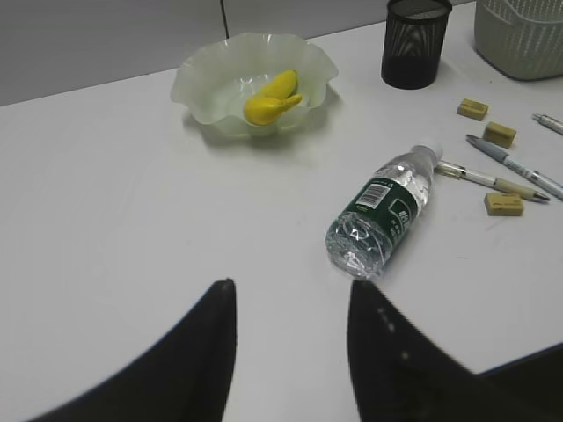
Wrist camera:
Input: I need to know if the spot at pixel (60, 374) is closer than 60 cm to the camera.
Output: yes
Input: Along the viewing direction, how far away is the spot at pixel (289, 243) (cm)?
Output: around 44.2 cm
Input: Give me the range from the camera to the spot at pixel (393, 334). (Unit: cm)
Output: around 8.8 cm
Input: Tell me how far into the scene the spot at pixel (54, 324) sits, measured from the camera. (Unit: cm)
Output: around 39.9 cm
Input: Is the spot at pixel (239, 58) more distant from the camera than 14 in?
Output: yes
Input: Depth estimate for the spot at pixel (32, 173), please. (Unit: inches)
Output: around 21.5 in
